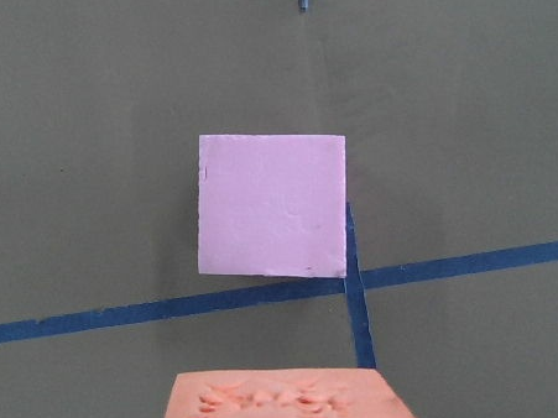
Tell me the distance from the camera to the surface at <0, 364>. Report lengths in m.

roughly 0.295 m

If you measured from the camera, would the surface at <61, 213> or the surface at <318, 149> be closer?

the surface at <318, 149>

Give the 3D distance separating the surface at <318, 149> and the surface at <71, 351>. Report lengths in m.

roughly 0.168 m

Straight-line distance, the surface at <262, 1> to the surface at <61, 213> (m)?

roughly 0.155 m

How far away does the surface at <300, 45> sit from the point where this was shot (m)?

roughly 0.301 m

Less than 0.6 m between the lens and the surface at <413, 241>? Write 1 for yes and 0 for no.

1

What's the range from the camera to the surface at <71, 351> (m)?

roughly 0.295 m

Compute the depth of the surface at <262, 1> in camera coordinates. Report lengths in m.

roughly 0.301 m

